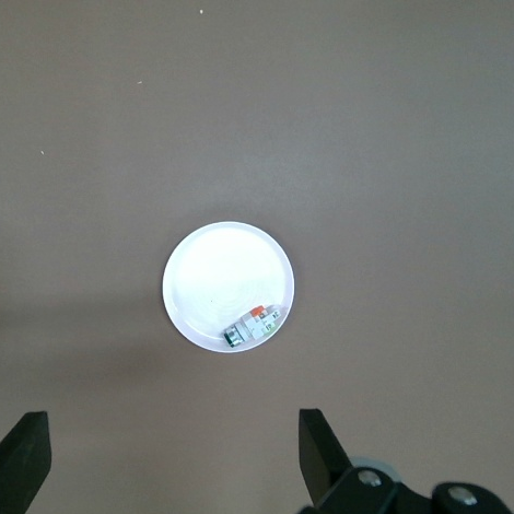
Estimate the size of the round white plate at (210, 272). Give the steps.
Physical size: about 18.5 cm
Edges: (162, 287), (293, 287)
Apparent size = 293 - 162 = 131 px
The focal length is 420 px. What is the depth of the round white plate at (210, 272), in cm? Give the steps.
Distance = focal length * physical size / apparent size = 420 * 18.5 / 131 = 59.3 cm
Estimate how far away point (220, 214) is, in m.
0.605
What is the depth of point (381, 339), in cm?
62.1
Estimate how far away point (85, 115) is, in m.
0.591
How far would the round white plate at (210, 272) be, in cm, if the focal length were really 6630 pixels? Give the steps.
Distance = focal length * physical size / apparent size = 6630 * 18.5 / 131 = 936.3 cm
